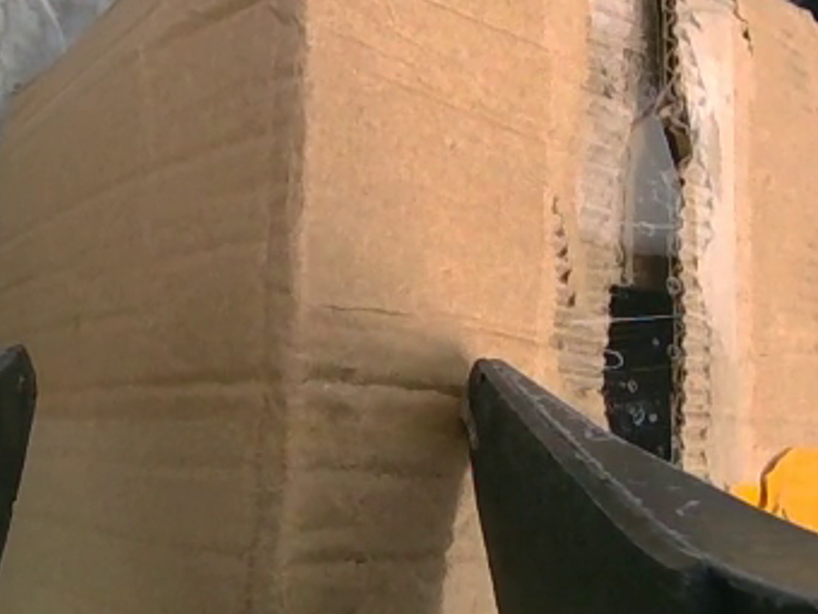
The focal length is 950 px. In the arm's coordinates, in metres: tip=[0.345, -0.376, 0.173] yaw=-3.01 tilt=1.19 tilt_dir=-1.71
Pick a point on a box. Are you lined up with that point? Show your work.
Box: pixel (321, 176)
Where the gripper would land if it went straight down: (245, 378)
Offset right in the image ~ -0.005 m, ignoring height (the point only appears right of the landing spot because of the viewpoint)
Offset up in the image ~ 0.025 m
Image right, in the arm's axes = (cos(yaw), sin(yaw)) = (cos(-3.01), sin(-3.01)) = (-0.991, -0.131)
Image up, in the arm's axes = (-sin(yaw), cos(yaw)) = (0.131, -0.991)
Move = offset right * image right + offset up * image up = -0.005 * (-0.991, -0.131) + 0.025 * (0.131, -0.991) = (0.008, -0.024) m
New position = tip + move = (0.345, -0.376) + (0.008, -0.024) = (0.353, -0.400) m
Distance to move = sqrt(0.008**2 + (-0.024)**2) = 0.025 m
Lined up (within 0.02 m)? 0.025 >= 0.02, so no
